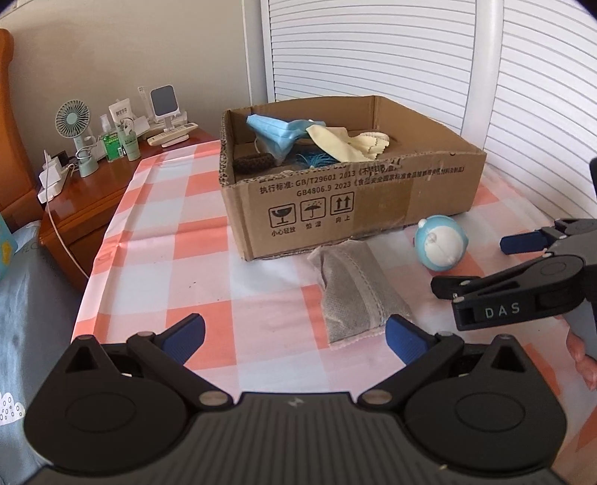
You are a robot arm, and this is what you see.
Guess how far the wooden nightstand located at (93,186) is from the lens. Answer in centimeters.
50.6
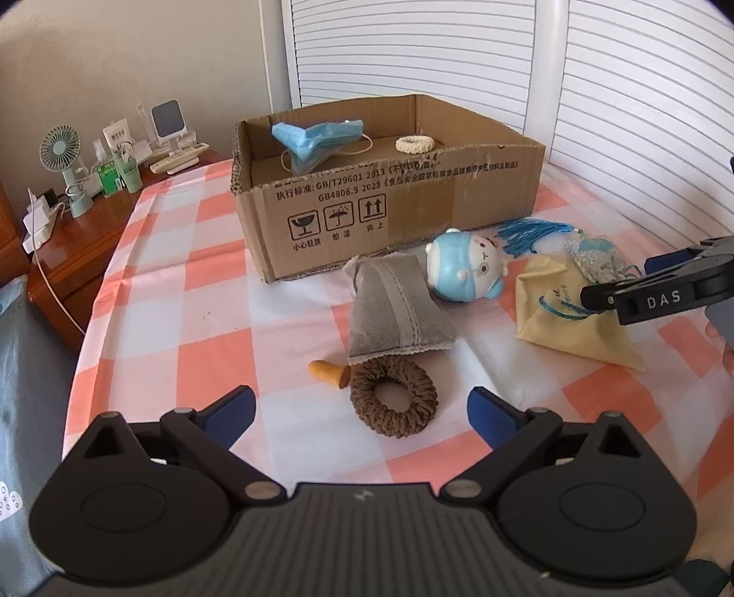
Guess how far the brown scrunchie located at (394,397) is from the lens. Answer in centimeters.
17.3
